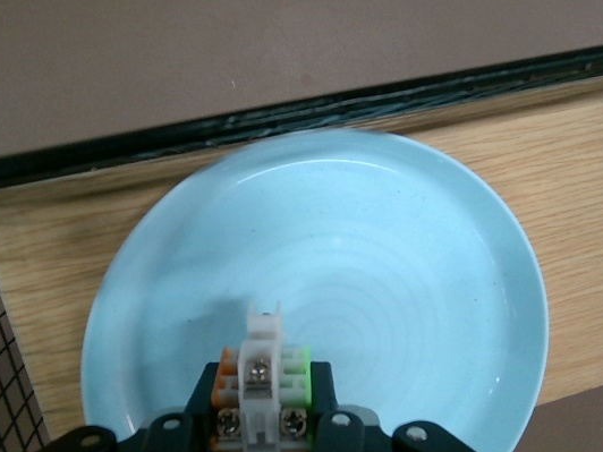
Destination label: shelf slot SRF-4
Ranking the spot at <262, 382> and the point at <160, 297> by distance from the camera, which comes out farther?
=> point at <160, 297>
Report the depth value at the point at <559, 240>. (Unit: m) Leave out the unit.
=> 0.207
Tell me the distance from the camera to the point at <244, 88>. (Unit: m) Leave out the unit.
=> 0.318
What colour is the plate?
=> Light blue
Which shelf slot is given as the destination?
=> SRF-4
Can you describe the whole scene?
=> A light blue round plate sits on a pale wood-grain surface, with a black strip running along the edge beyond it. At the bottom, black gripper parts are visible along with a small orange, white and green piece with metal screws. Plain brownish-grey areas show at the top and lower right, and a dark mesh is visible at the lower left.
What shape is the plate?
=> Round
